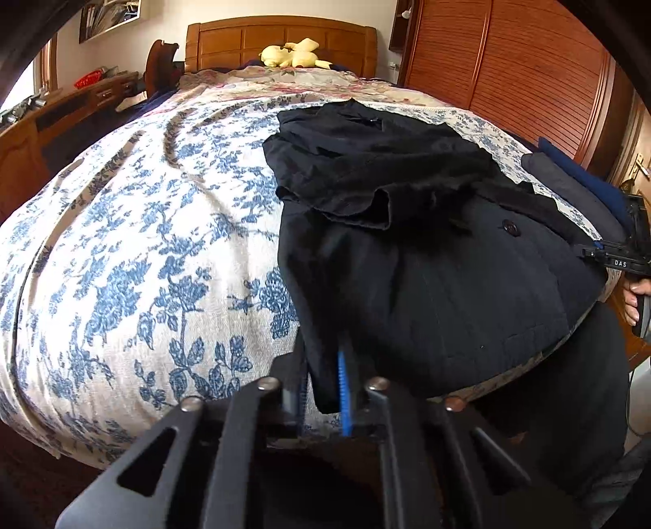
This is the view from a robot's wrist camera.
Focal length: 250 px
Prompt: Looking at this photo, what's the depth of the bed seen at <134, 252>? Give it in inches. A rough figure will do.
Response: It's 6 in away.

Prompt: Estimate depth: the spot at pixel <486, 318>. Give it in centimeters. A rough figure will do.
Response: Roughly 14 cm.

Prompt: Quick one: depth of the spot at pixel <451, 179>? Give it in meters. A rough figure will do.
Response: I'd estimate 0.26 m.

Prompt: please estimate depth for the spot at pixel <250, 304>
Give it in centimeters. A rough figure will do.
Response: Roughly 13 cm from the viewpoint.

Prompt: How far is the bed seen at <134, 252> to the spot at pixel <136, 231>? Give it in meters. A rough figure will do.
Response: About 0.04 m, straight-line.

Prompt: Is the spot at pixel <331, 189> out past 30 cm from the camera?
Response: No

